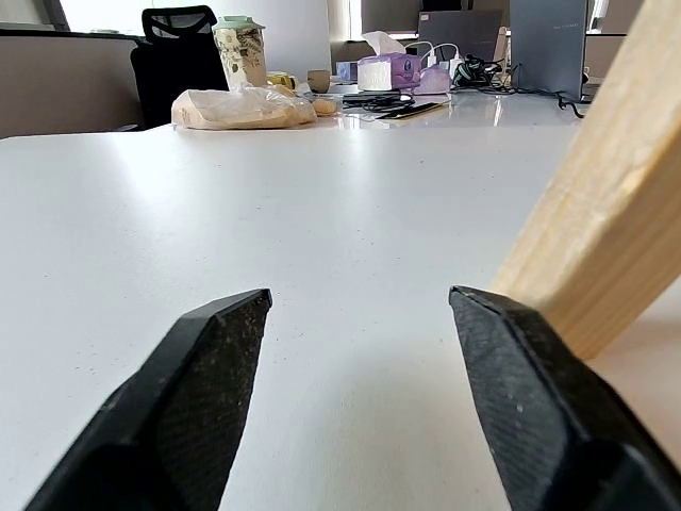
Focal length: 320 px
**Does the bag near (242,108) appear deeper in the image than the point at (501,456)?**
yes

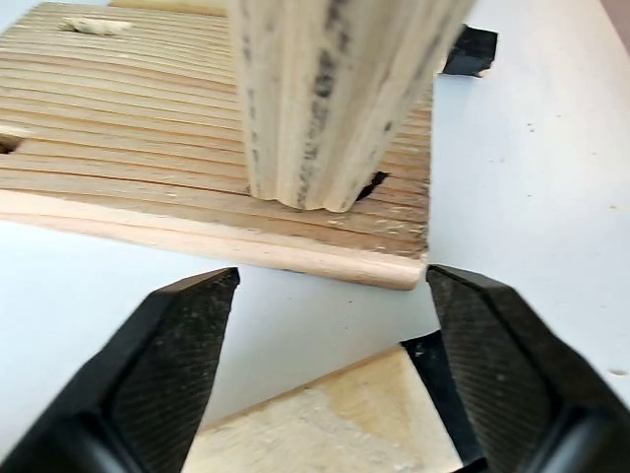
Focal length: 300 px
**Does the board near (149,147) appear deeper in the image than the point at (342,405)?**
yes

